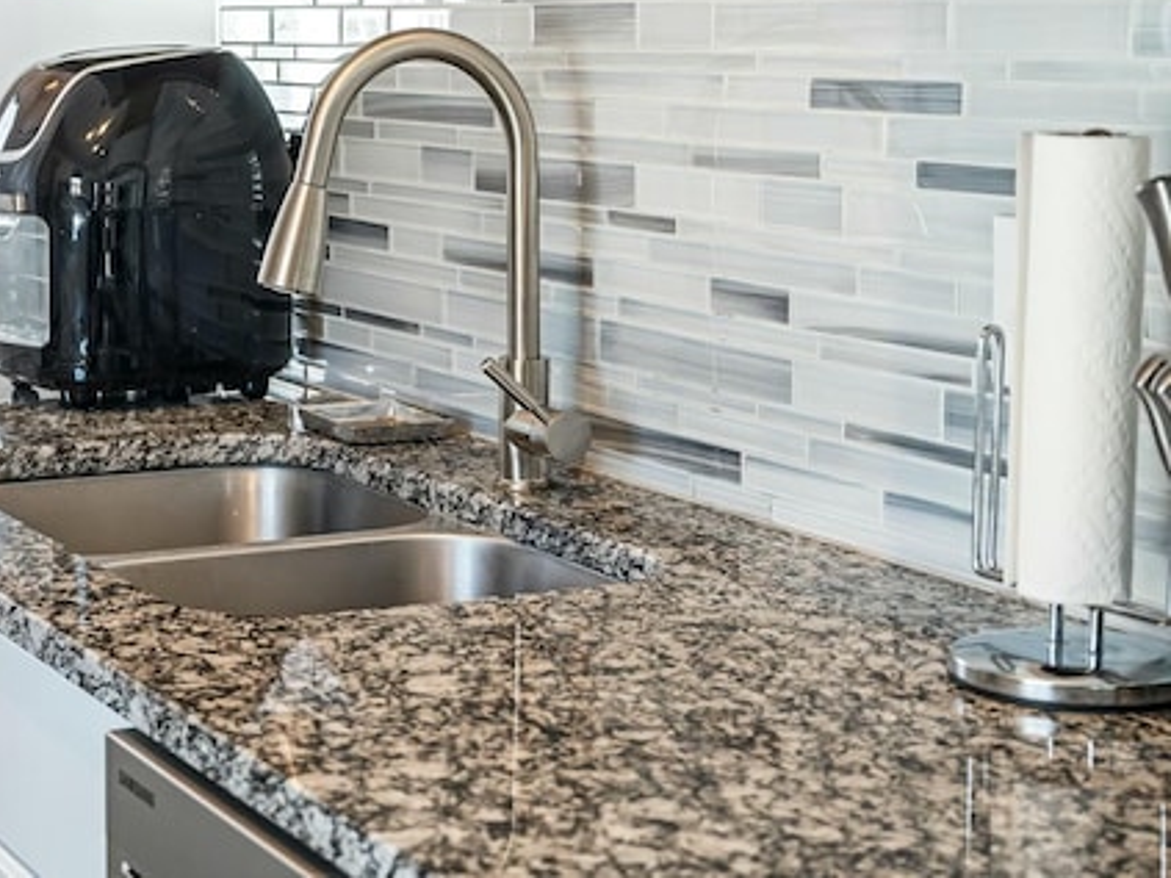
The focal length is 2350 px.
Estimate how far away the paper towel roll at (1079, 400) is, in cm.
141.8
